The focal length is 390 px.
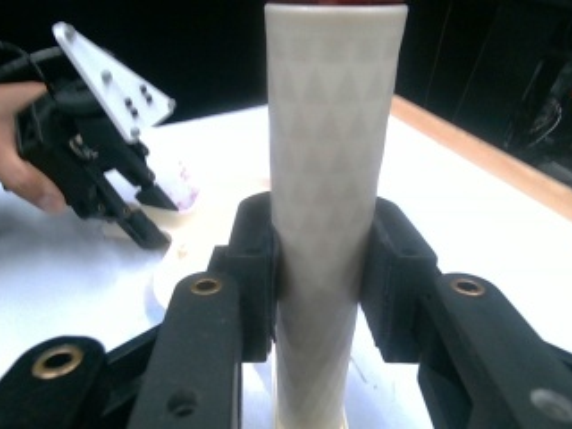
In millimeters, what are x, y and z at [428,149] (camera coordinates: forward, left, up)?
(489, -179, 82)

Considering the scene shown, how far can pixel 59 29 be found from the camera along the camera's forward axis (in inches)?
7.91

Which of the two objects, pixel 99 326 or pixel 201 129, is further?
pixel 201 129

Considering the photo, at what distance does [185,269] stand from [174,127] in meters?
0.253

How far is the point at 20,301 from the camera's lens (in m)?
0.282

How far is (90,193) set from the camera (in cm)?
27.1

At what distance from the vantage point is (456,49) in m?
1.290

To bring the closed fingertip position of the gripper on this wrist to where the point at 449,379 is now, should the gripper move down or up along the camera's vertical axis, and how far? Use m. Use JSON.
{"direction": "down", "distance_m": 0.023}

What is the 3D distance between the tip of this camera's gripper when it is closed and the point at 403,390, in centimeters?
18.3

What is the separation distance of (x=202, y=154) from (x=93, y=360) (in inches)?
16.06

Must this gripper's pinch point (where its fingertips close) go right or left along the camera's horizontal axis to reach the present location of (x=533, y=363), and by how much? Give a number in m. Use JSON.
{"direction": "right", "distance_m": 0.026}

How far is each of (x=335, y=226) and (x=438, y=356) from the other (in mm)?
31

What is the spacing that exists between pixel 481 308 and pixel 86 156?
26.8cm

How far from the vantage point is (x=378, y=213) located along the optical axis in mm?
92

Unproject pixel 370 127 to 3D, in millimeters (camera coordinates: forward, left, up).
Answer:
(73, -16, 16)

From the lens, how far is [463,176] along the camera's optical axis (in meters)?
0.447

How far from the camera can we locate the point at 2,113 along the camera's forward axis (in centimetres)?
25.9

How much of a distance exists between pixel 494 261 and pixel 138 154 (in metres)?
0.320

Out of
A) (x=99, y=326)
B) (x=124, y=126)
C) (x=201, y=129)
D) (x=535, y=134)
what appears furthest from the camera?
(x=535, y=134)

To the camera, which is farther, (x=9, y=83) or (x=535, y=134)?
(x=535, y=134)

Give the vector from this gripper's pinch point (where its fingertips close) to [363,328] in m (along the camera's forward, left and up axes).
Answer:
(0.168, -0.048, -0.075)

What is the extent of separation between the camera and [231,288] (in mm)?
71

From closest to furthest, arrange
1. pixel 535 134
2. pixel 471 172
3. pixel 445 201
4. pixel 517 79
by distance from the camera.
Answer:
pixel 445 201
pixel 471 172
pixel 517 79
pixel 535 134

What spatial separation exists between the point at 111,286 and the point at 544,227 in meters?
0.400

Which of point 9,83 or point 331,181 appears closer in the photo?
point 331,181

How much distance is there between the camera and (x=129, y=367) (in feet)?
0.219

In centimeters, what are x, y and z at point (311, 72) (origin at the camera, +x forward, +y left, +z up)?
(6.6, -0.4, 2.4)
